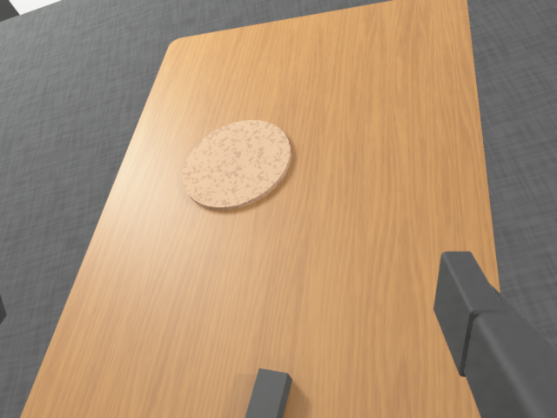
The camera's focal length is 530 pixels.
The camera depth at the spot at (286, 353) is 32.0 centimetres.
Judging by eye, the spot at (372, 78) is 44.2 centimetres from the camera.
The segment joining the block near (269, 394) and the coaster near (237, 165) has a length of 18.8 centimetres.
Relative to the camera, the coaster near (237, 165) is deeper than the block near (269, 394) by 12.5 centimetres.
The range from the camera to the spot at (23, 397) is 35.5 centimetres.
Of the spot at (250, 251) and the spot at (82, 107), the one nearer the lens is the spot at (250, 251).
The spot at (77, 302) appears at a camera distance of 39.0 centimetres.
The spot at (387, 174) appears at a camera distance of 37.8 centimetres.
